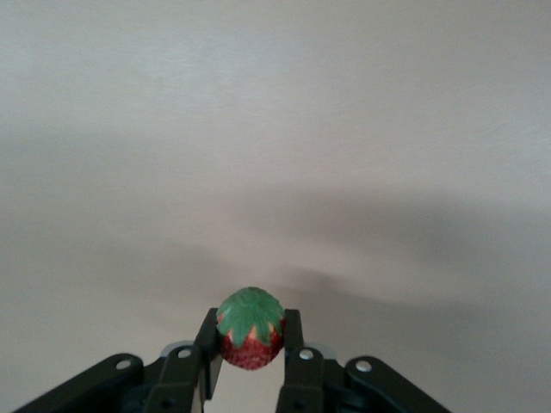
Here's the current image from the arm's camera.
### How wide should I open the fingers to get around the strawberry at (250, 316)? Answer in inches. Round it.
about 1 inch

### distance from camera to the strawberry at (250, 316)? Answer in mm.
about 130 millimeters

